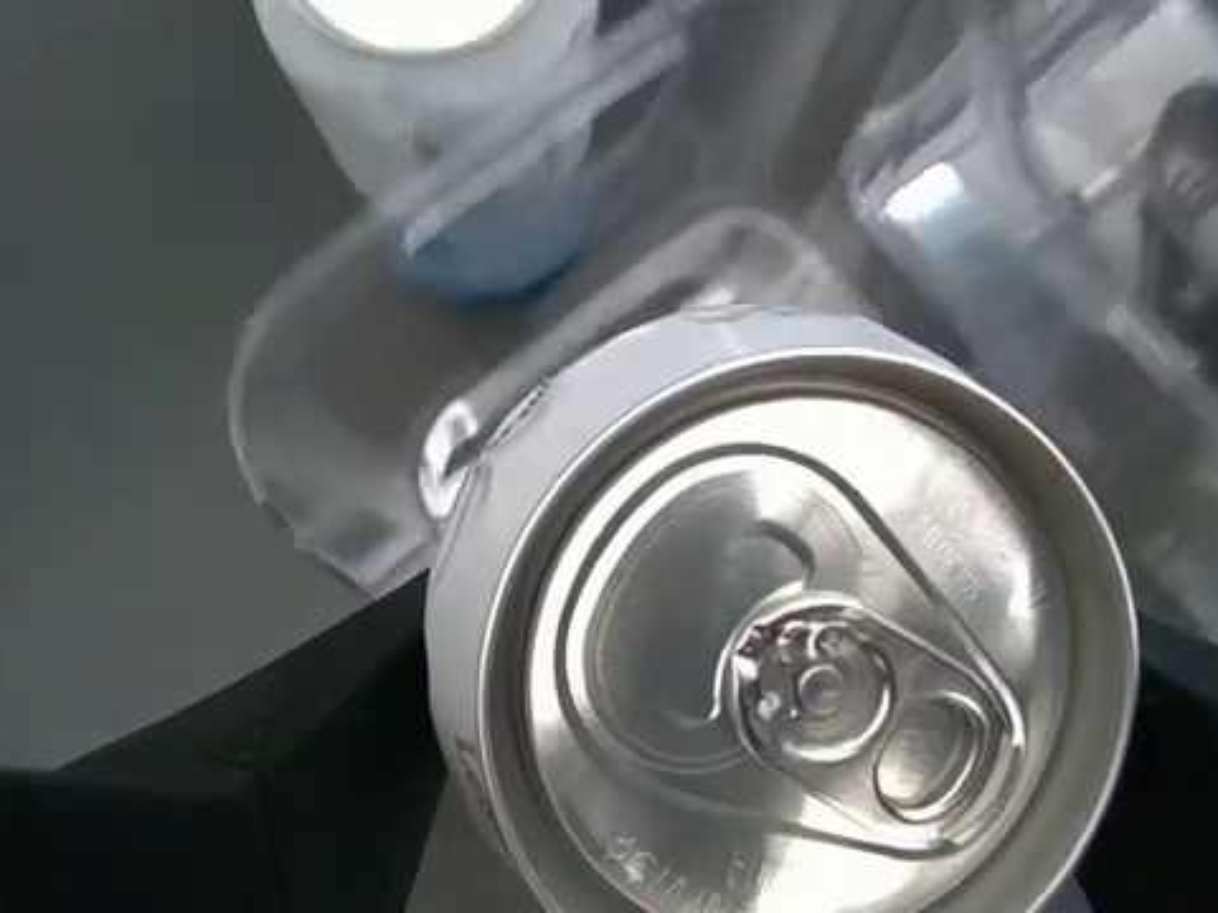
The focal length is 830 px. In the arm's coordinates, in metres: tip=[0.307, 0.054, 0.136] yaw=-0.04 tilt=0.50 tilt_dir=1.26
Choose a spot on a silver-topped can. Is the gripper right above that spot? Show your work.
Silver-topped can: at (780, 617)
Going straight down, the gripper lands at: (722, 608)
Error right in the picture ≈ -0.005 m (measured parallel to the ground, though from here the point appears right of the landing spot)
Error up in the picture ≈ 0.001 m
Picture right, in the arm's axes = (cos(yaw), sin(yaw)) = (cos(-0.04), sin(-0.04)) = (0.999, -0.040)
Picture up, in the arm's axes = (-sin(yaw), cos(yaw)) = (0.040, 0.999)
Move = error right · picture right + error up · picture up = -0.005 · (0.999, -0.040) + 0.001 · (0.040, 0.999) = (-0.005, 0.001) m
Target = tip + move = (0.307, 0.054) + (-0.005, 0.001) = (0.302, 0.055) m
Length of the move = √((-0.005)² + 0.001²) = 0.005 m
Lined up (within 0.02 m)? 0.005 < 0.02, so yes
